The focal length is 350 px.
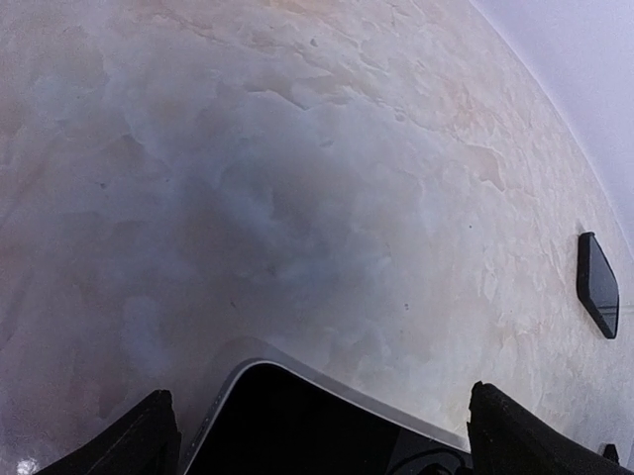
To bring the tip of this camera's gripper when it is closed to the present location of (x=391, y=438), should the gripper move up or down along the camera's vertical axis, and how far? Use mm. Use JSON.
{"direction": "down", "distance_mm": 37}

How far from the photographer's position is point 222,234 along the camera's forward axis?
4.60 inches

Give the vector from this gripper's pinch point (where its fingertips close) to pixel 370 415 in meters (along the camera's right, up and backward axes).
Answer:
(0.021, -0.023, -0.037)

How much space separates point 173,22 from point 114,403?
14.5 centimetres

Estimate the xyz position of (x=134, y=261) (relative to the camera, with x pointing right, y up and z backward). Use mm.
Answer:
(-58, -7, -100)

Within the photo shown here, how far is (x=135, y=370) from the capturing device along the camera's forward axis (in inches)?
3.72

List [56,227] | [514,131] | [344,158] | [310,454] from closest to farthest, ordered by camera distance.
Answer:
1. [56,227]
2. [310,454]
3. [344,158]
4. [514,131]

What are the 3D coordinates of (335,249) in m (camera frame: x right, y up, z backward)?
(0.007, -0.005, -0.138)

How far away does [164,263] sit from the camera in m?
0.105

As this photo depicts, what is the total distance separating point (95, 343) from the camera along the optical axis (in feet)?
0.294

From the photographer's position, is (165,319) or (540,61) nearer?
(165,319)

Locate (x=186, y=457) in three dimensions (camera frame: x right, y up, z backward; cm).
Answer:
(-4.4, -7.3, -9.5)

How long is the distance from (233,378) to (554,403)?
0.265 metres

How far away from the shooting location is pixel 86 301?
91 millimetres

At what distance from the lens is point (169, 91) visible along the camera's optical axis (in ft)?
0.375

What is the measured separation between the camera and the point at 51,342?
0.082m

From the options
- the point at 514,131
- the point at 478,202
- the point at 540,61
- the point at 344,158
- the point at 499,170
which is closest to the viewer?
the point at 344,158

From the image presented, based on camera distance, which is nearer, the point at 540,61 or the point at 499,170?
the point at 499,170

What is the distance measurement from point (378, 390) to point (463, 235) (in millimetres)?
96

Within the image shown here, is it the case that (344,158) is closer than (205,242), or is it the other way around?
(205,242)

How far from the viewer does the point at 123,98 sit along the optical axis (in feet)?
0.345

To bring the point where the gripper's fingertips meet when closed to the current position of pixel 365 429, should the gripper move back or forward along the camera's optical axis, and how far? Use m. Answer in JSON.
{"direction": "forward", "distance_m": 0.034}

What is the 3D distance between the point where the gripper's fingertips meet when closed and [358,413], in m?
0.042

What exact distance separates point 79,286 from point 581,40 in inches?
17.88

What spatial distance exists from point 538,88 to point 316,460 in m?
0.393

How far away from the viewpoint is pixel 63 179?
0.092 metres

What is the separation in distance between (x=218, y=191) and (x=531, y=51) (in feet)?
1.260
